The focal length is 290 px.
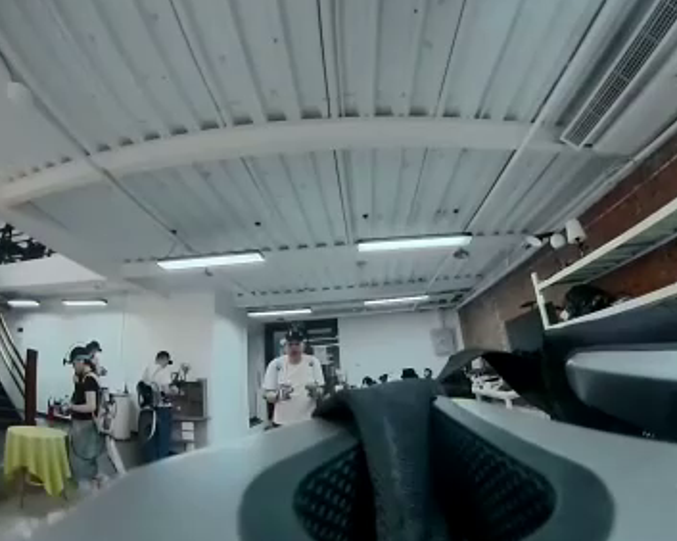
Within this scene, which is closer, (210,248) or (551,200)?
(551,200)

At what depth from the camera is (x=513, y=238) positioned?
364.2 centimetres

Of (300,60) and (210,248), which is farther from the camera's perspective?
(210,248)

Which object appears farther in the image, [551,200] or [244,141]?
[551,200]

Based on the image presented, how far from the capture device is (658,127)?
3.646 ft

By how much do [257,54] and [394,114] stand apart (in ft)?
3.10

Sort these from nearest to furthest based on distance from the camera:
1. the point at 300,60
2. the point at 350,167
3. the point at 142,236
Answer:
1. the point at 300,60
2. the point at 350,167
3. the point at 142,236

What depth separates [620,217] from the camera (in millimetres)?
1770

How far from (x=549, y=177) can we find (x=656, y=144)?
3.777 ft

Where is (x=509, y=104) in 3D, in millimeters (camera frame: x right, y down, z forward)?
(1146, -1190, 1612)

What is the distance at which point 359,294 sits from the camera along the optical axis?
202.85 inches

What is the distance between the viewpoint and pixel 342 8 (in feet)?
3.81

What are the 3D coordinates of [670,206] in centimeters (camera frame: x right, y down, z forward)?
(173.4, -34.4, 88.4)

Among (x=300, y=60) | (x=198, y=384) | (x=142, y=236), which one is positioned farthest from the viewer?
(x=198, y=384)

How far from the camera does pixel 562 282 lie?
2194 mm

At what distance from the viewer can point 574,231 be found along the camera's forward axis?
1.84 m

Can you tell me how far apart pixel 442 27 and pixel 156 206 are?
294.2cm

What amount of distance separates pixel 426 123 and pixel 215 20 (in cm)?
141.8

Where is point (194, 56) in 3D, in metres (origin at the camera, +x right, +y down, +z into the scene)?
(-0.877, -1.177, 1.402)

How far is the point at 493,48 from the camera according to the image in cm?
124.6

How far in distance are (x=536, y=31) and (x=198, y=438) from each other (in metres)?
5.87

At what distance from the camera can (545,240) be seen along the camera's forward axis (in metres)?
2.20

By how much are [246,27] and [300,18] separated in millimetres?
290
